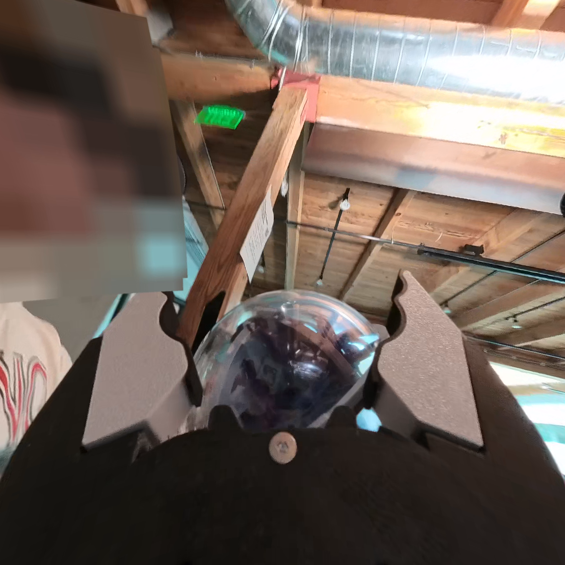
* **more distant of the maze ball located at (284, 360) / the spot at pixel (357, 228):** the spot at pixel (357, 228)
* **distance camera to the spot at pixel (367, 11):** 1.63 meters
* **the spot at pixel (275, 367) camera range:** 0.14 meters
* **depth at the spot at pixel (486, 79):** 1.20 meters
